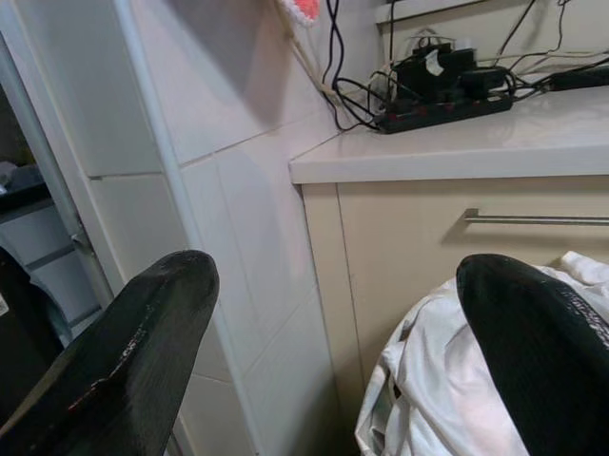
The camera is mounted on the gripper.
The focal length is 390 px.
From the camera, how far is pixel (177, 210)?
=> approx. 14.9 inches
Estimate the distance from the camera to pixel (540, 257).
=> approx. 18.2 inches
What's the z-distance of pixel (434, 417) from the camera?
=> approx. 11.3 inches
Checking: how far is pixel (225, 419) from pixel (177, 210)?
=> approx. 11.8 inches
Of pixel (539, 166) and pixel (225, 419), which lies nearer to the camera?
=> pixel (539, 166)
How far is pixel (276, 26) beyond pixel (554, 389) as seen from the camera?
=> approx. 17.5 inches
Find the real distance, not the image one, between pixel (539, 166) and pixel (434, 417).
=> approx. 11.6 inches
